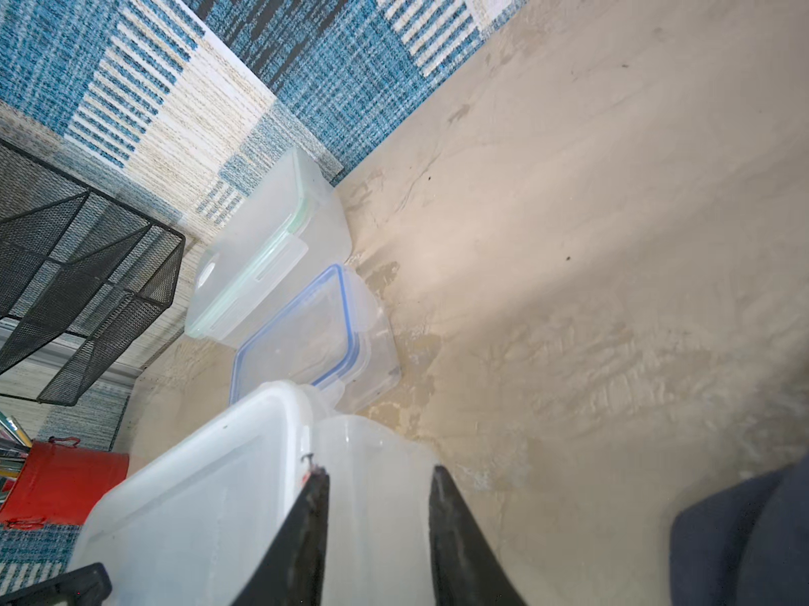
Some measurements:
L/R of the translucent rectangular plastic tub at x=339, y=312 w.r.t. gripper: Left
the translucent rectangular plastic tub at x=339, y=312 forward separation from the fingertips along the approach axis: 13.4 centimetres
